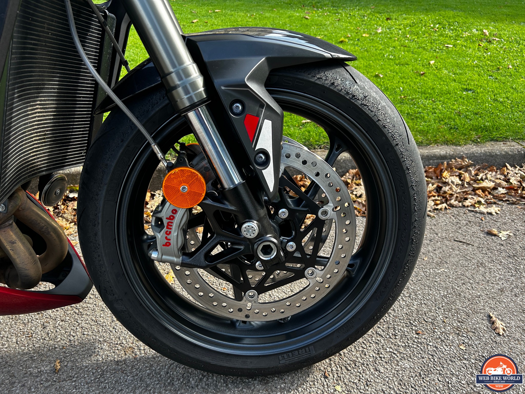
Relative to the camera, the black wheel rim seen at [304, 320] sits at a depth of 110.2 cm.
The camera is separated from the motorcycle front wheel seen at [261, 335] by 109.5 cm.
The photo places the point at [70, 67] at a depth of 99.5 cm.
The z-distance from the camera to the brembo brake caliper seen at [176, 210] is 97.1 cm.
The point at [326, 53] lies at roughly 96.3 cm from the camera.
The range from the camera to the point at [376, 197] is 105.1 cm.
